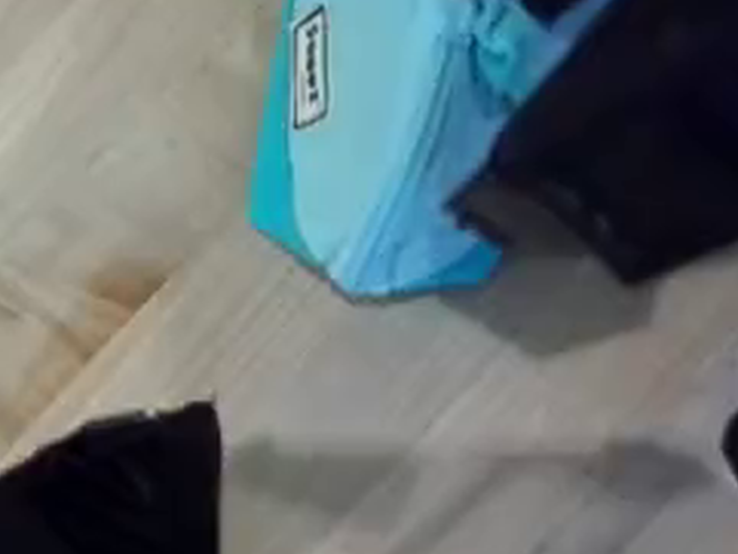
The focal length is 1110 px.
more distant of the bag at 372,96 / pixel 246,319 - pixel 246,319
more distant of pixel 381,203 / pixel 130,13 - pixel 130,13
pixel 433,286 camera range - 33.8 centimeters
